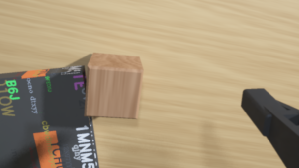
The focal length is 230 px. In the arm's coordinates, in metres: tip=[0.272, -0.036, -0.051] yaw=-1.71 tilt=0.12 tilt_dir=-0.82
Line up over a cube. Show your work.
Cube: at (113, 86)
Spot straight below the gripper: (118, 75)
Error right in the picture ≈ -0.003 m
Error up in the picture ≈ -0.006 m
Picture right, in the arm's axes = (cos(yaw), sin(yaw)) = (cos(-1.71), sin(-1.71)) = (-0.139, -0.990)
Picture up, in the arm's axes = (-sin(yaw), cos(yaw)) = (0.990, -0.139)
Move = error right * picture right + error up * picture up = -0.003 * (-0.139, -0.990) + (-0.006) * (0.990, -0.139) = (-0.006, 0.004) m
Goal = tip + move = (0.272, -0.036) + (-0.006, 0.004) = (0.266, -0.032) m
Distance to move = sqrt((-0.006)^2 + 0.004^2) = 0.007 m
Lined up before the move (within 0.02 m)? 0.007 < 0.02, so yes
